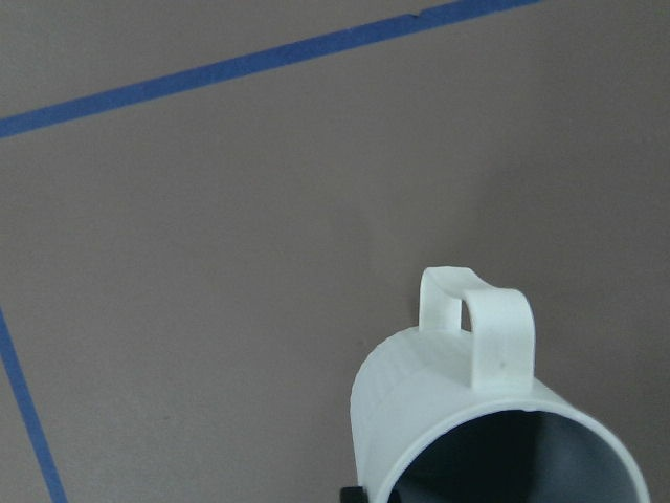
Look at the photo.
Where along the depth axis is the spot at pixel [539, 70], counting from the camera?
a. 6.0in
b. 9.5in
b. 9.5in

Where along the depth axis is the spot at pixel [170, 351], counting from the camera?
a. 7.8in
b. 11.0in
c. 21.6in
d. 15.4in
b. 11.0in

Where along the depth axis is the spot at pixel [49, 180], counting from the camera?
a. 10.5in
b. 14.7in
a. 10.5in

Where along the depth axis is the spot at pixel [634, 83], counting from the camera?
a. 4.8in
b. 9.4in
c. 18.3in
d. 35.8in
b. 9.4in

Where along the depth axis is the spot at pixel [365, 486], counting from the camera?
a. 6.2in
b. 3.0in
a. 6.2in

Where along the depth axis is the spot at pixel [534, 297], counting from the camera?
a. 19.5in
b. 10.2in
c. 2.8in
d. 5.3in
b. 10.2in

